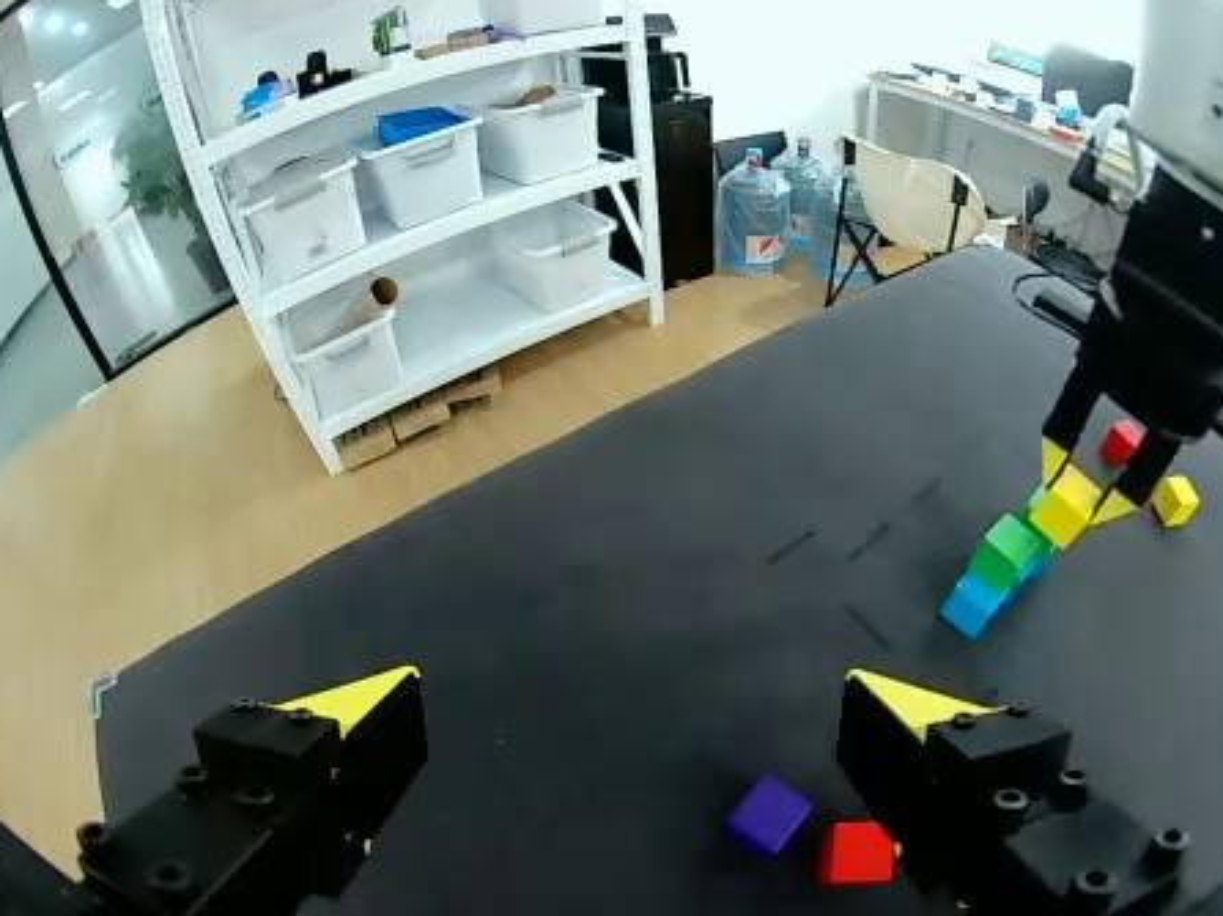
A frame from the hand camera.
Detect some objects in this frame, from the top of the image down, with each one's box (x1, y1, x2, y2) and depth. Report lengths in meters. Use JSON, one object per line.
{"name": "white metal shelf", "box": [203, 25, 622, 165], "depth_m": 0.987}
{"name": "white plastic bin", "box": [472, 88, 603, 184], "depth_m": 1.314}
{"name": "white plastic bin", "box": [359, 118, 483, 228], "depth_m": 1.189}
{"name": "large water bottle", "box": [773, 137, 839, 252], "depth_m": 1.823}
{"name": "large water bottle", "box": [716, 148, 792, 274], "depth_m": 1.903}
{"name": "white plastic bin", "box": [239, 154, 365, 285], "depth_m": 1.059}
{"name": "white metal shelf", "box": [261, 159, 639, 315], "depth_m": 1.324}
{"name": "white plastic bin", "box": [494, 200, 617, 313], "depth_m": 1.545}
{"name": "white metal shelf", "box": [321, 263, 650, 436], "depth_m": 1.648}
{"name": "white plastic bin", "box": [282, 302, 403, 420], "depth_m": 1.372}
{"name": "yellow cube", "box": [1028, 466, 1102, 549], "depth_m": 0.256}
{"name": "green cube", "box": [968, 516, 1048, 592], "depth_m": 0.277}
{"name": "blue cube", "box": [941, 573, 1009, 639], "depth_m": 0.296}
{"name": "purple cube", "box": [727, 776, 812, 856], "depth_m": 0.226}
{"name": "red cube", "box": [817, 820, 897, 886], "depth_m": 0.207}

